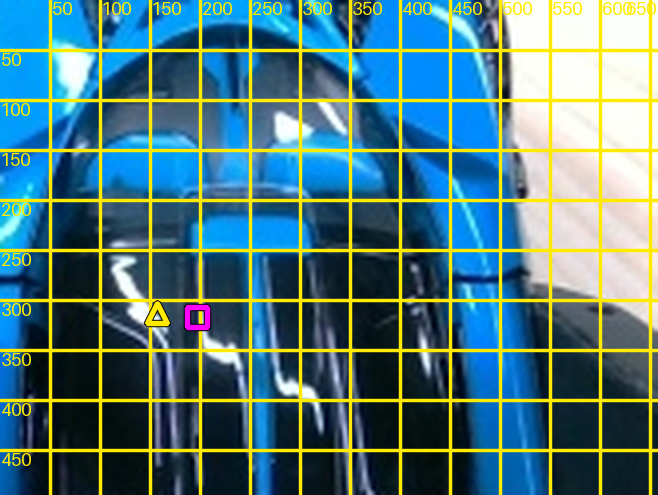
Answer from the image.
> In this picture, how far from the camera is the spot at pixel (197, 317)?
approx. 3.0 inches
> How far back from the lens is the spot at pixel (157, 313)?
approx. 3.0 inches
